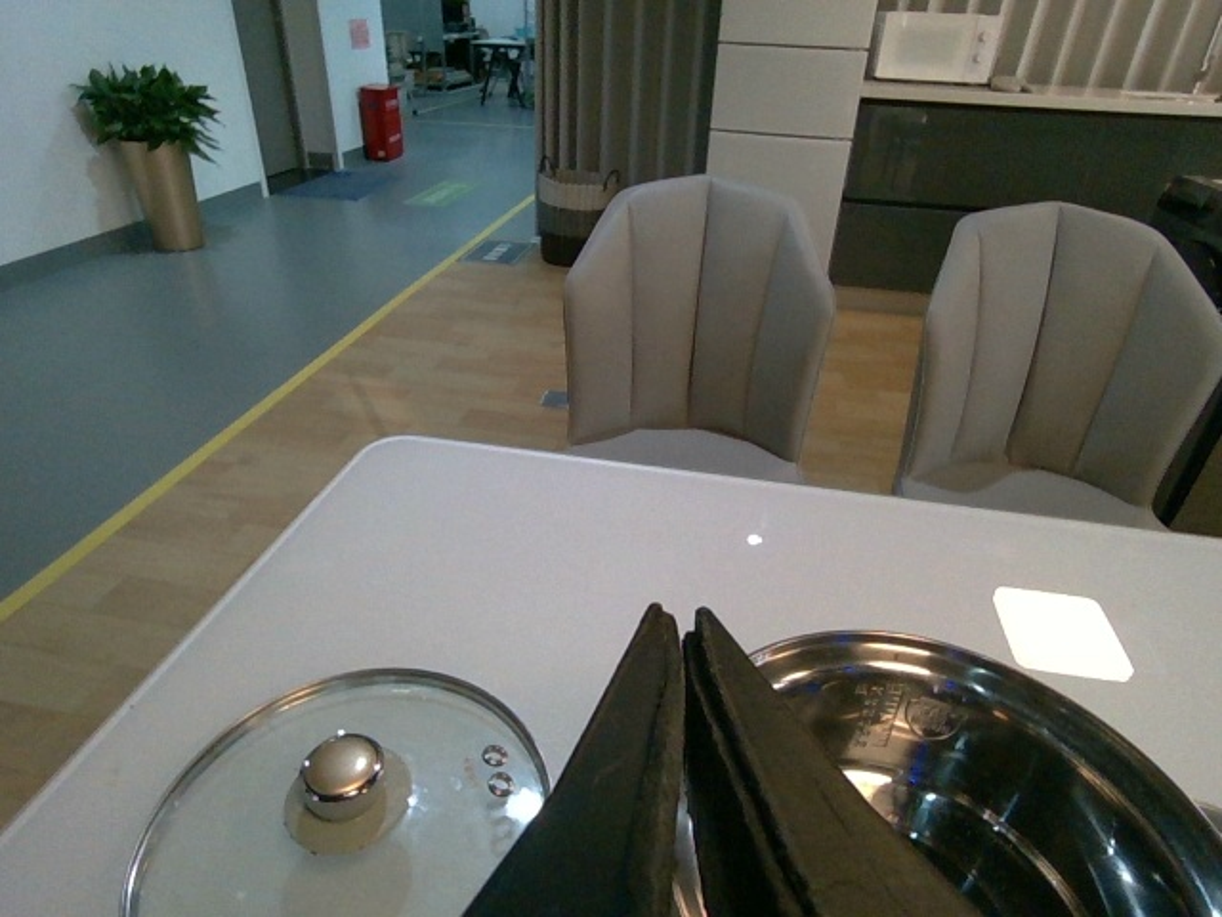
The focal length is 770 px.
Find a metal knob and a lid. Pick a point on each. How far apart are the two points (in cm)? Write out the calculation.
Metal knob: pixel (340, 772), depth ≈ 41.6 cm
Lid: pixel (375, 791), depth ≈ 42.5 cm
Difference in the image plane ≈ 2.2 cm
Depth difference = 42.5 - 41.6 = 0.9 cm
Total distance = √(difference in the image plane² + depth difference²) = √(2.2² + 0.9²) = 2.4 cm
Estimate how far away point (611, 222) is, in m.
1.350
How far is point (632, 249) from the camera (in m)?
1.375
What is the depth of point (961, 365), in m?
1.310
